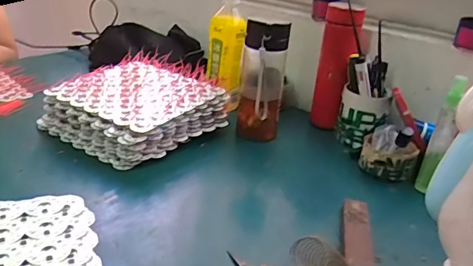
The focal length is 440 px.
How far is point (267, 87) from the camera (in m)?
0.694
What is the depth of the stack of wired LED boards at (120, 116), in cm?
74.7
